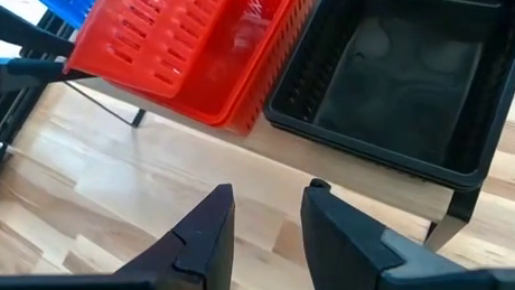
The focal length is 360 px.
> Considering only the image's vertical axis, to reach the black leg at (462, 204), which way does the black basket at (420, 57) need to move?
Down
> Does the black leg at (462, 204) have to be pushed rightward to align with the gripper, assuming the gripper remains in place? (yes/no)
No
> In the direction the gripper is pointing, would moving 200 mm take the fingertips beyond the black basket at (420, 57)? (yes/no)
Yes
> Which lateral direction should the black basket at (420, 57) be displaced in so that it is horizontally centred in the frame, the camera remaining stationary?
Left
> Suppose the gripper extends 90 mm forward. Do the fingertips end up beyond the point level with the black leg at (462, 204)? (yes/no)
Yes
